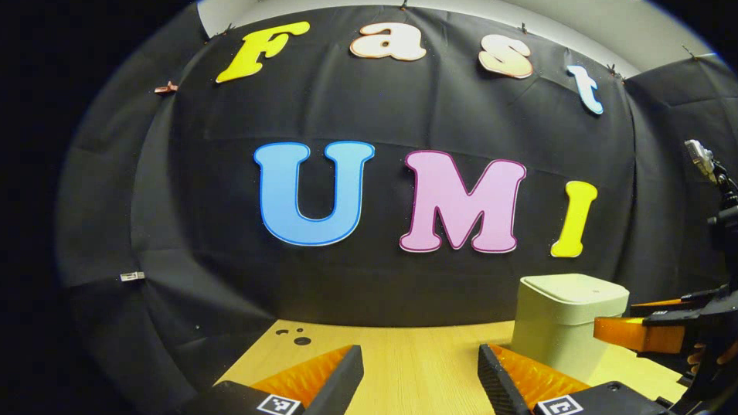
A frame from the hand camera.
How far does the bin located at column 566, row 321 lie from the point of view of this shot?
Depth: 25.0 cm.
How far does the point at column 359, row 136 lie from the point of view of this shot?
Depth: 66.1 cm.
How far does the point at column 314, row 198 lie from the point of view of this shot?
Depth: 66.5 cm.
How far does the point at column 494, row 287 lie from the point of view of this shot?
Depth: 65.2 cm.
How far does the point at column 512, row 64 lie from the point of view of this shot?
Depth: 61.8 cm.
How far does the point at column 613, row 218 lie from the point of view of this shot?
Depth: 56.7 cm.
how far the point at column 359, row 136 from the bin located at column 566, row 321
That's roughly 67.2 cm.
What's the camera depth reading for the point at column 566, row 88?
I'd say 59.8 cm.
